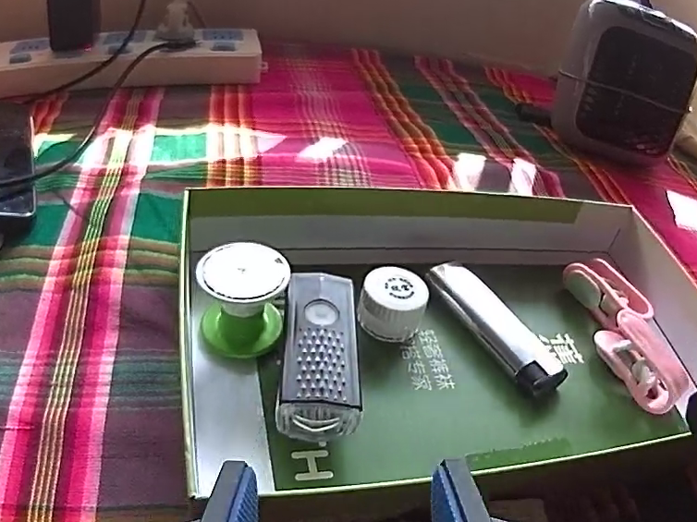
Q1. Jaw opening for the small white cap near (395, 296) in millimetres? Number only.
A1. 26

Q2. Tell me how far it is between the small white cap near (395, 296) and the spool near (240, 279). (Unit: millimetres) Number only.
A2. 64

